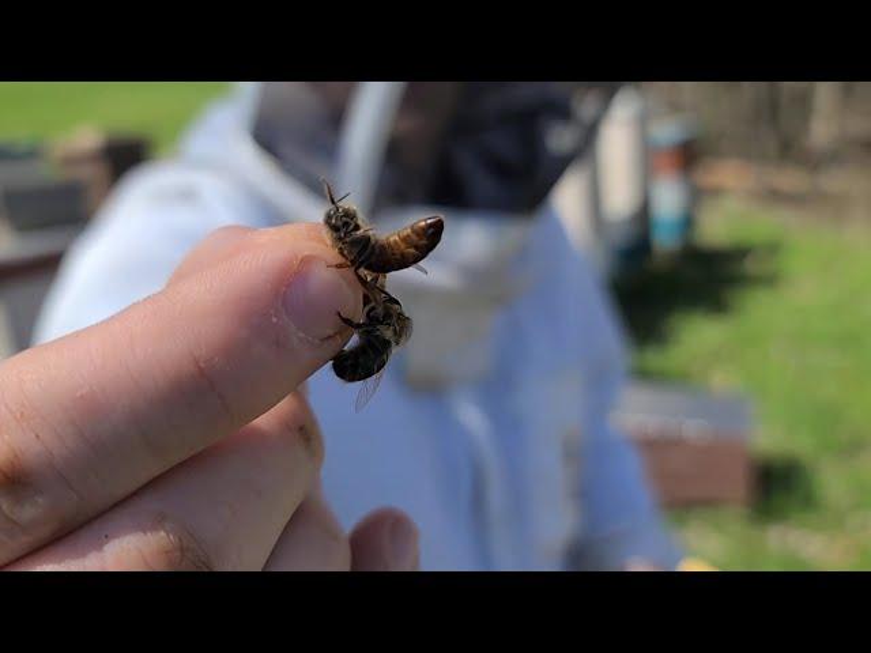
[request] I'd like the distance from the camera to the beekeeper's veil. Give it in feet. Round it.
[reply] Approx. 4ft.
